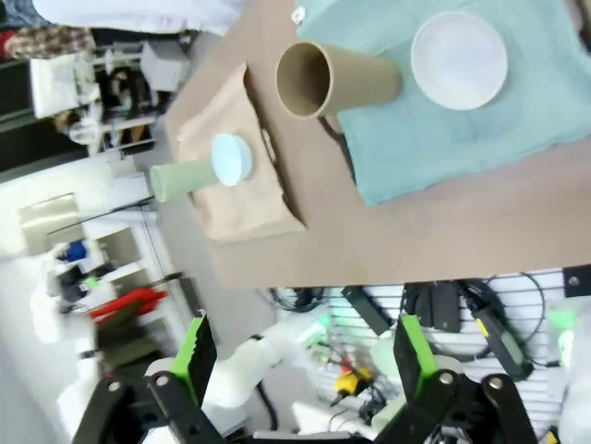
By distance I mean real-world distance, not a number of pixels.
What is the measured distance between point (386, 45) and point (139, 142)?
3336 mm

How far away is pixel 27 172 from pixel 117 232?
1.45m

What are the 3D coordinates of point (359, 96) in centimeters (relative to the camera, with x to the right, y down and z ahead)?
(7.1, -15.0, 35.6)

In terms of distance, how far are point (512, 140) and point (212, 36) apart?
7.568ft

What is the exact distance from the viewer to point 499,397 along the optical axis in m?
0.08

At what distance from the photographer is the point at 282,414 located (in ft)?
10.81

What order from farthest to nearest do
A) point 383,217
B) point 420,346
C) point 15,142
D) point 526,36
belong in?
1. point 15,142
2. point 383,217
3. point 526,36
4. point 420,346

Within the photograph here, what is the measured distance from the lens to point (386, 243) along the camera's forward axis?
53.2 centimetres

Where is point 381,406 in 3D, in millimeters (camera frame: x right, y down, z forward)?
(239, 494, 831)

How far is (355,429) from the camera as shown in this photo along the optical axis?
88.1 centimetres

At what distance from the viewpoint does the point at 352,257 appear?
59.8cm

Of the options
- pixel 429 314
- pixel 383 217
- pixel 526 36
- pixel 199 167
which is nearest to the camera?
pixel 526 36

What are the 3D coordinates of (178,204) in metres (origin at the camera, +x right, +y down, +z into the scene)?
(-1.220, -0.254, 3.332)

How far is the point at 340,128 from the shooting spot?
526 millimetres

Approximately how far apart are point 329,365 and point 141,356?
10.845ft

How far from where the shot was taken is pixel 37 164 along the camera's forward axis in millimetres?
3194

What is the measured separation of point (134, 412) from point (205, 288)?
11.776 ft

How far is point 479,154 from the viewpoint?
35.0cm

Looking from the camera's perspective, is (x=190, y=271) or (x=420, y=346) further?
(x=190, y=271)

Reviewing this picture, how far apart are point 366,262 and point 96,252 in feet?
12.68

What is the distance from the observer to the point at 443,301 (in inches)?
24.63

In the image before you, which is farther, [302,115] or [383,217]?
[383,217]

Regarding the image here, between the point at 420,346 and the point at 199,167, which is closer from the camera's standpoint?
the point at 420,346
